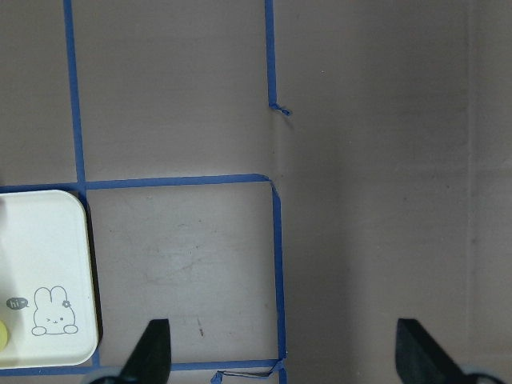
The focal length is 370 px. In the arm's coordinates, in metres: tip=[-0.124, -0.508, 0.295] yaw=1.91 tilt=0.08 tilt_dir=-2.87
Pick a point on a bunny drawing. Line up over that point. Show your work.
Bunny drawing: at (54, 315)
Where the gripper would land: (268, 231)
Offset right in the picture: about -0.274 m
Offset up in the picture: about -0.104 m
Picture right, in the arm's axes = (cos(yaw), sin(yaw)) = (cos(1.91), sin(1.91)) = (-0.333, 0.943)
Picture up, in the arm's axes = (-sin(yaw), cos(yaw)) = (-0.943, -0.333)
Move = offset right * picture right + offset up * picture up = -0.274 * (-0.333, 0.943) + (-0.104) * (-0.943, -0.333) = (0.189, -0.224) m
Target = tip + move = (-0.124, -0.508) + (0.189, -0.224) = (0.065, -0.732) m
Distance to move = sqrt(0.189^2 + (-0.224)^2) = 0.293 m
Lined up already (within 0.02 m)? 0.293 >= 0.02, so no
